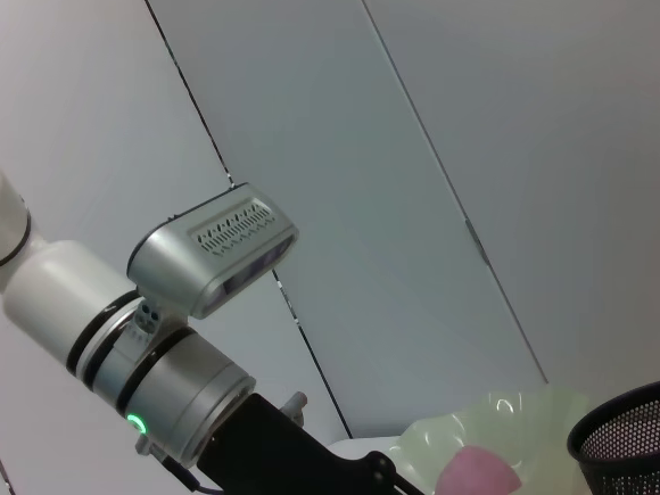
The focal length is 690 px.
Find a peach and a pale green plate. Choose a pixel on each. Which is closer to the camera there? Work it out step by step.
Peach: at (479, 476), depth ≈ 50.5 cm
Pale green plate: at (539, 415), depth ≈ 58.9 cm
Comparison: 50.5 < 58.9
Answer: peach
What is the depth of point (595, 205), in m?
0.539
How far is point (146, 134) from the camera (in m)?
0.939
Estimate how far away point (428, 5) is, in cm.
59.7
